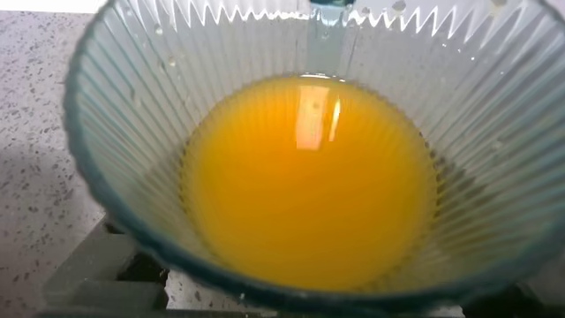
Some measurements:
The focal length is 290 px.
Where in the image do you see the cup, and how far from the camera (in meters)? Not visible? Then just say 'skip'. (131, 132), 0.095 m
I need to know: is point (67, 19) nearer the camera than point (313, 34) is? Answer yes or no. No.
